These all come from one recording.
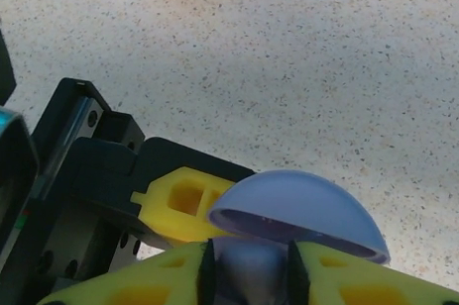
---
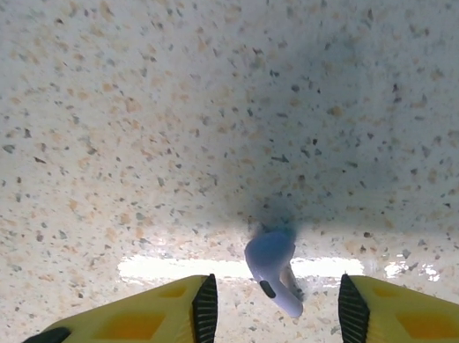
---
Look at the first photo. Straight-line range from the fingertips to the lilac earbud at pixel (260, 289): 0.3 inches.
